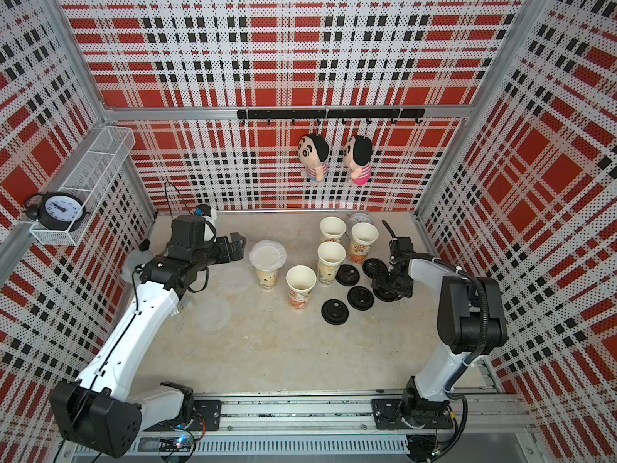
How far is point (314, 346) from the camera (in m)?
0.87
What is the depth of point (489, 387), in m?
0.81
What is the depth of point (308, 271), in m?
0.85
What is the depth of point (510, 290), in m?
0.80
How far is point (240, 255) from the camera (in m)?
0.68
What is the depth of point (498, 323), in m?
0.50
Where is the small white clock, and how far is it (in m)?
(356, 218), 1.155 m
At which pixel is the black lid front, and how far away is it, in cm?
(335, 312), 92.4 cm
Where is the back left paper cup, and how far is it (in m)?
(331, 227), 0.990 m
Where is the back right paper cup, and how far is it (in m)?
(364, 234), 0.978 m
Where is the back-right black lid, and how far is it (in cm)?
(373, 268), 102.9 cm
